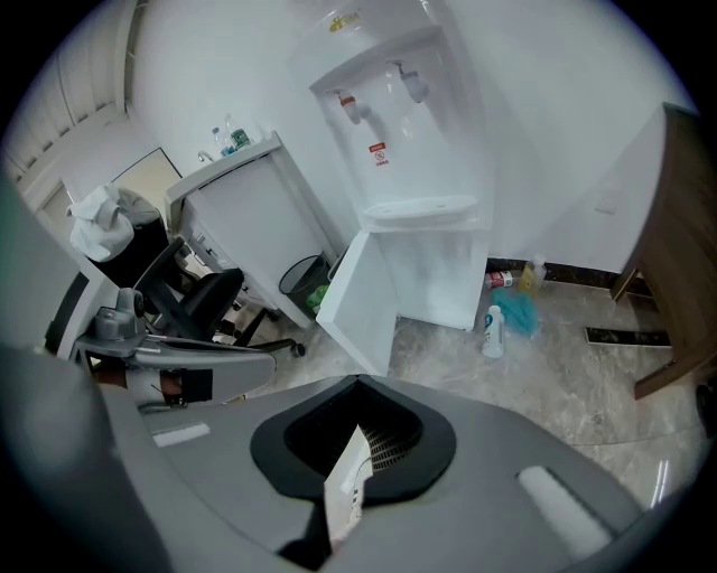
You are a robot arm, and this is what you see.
Question: Distance of the door seen at 362,297 from the lens? A rough figure will do. Write numbers in words.
Answer: Three hundred forty-nine millimetres.

Question: Of the spot at 436,298 and the spot at 320,299, which has the smaller depth?
Answer: The spot at 436,298.

Question: Does the camera see the spot at 250,319 from a shorter distance than the spot at 317,257? (yes/no)
Answer: No.

Question: Depth estimate for the spot at 482,300, please. A rough figure will do. Write numbers in words.
Answer: Five hundred forty-two millimetres.

Question: what is distance of the spot at 266,194 to the camera
A rough figure will do. Write numbers in words.
Answer: Five hundred seventy-nine millimetres.

Question: How far off is the door seen at 362,297 from the spot at 320,299? A rough figure will do. Write numbers in words.
Answer: Four hundred three millimetres.

